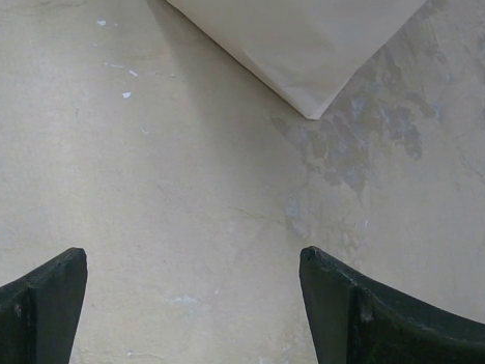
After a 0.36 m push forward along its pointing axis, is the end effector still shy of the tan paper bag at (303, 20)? no
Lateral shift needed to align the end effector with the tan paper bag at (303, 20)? Just about 3.0 in right.
